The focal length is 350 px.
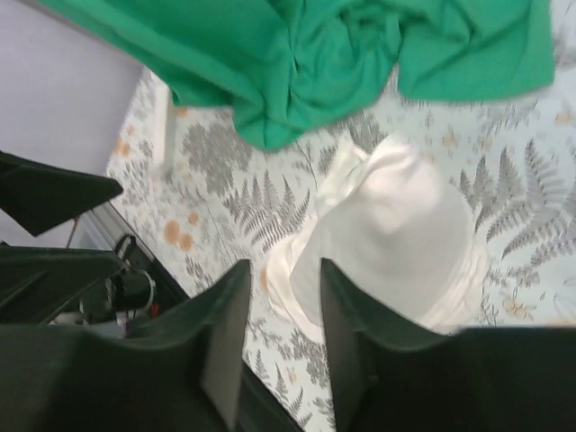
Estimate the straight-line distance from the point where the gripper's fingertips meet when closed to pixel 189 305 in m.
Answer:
0.062

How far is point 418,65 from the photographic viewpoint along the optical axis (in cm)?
34.2

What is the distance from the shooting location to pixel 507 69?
30.6 cm

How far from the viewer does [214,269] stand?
0.502 meters

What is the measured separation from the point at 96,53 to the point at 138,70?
0.258 feet

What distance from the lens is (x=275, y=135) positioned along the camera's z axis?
0.440 metres

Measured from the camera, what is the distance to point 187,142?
0.562 m

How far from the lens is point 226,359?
0.093 m

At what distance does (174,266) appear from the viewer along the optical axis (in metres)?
0.554

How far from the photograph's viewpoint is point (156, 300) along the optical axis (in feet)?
1.842

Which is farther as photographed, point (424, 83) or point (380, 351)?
point (424, 83)

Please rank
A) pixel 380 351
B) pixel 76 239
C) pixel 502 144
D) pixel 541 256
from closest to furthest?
pixel 380 351 → pixel 541 256 → pixel 502 144 → pixel 76 239

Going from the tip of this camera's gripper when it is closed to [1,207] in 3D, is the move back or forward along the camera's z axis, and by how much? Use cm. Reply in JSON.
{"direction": "forward", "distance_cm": 9.4}

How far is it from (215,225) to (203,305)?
1.396ft

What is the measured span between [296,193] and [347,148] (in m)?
0.083

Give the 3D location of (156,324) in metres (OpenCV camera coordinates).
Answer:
(-0.030, 0.024, 0.079)

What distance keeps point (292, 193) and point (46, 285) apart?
295mm

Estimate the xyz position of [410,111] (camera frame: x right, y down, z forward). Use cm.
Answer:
(12.5, -11.1, 36.1)

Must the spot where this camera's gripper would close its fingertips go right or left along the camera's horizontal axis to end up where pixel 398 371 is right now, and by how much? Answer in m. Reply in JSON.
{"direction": "right", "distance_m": 0.017}

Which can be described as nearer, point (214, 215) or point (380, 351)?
point (380, 351)

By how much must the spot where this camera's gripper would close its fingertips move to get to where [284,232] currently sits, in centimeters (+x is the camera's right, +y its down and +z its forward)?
(-0.3, -0.3, 29.0)

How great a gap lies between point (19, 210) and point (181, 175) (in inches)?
12.67

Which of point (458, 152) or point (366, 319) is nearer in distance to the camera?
point (366, 319)

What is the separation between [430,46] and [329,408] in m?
0.386

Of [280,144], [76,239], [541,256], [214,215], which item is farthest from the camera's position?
[76,239]

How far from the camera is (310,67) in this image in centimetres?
39.5

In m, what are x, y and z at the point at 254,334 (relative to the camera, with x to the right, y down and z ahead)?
(-0.044, 0.146, 0.451)
